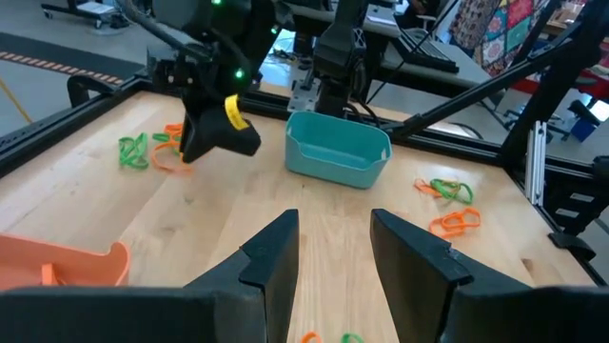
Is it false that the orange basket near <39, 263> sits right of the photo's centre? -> yes
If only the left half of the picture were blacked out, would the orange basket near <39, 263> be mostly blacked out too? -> yes
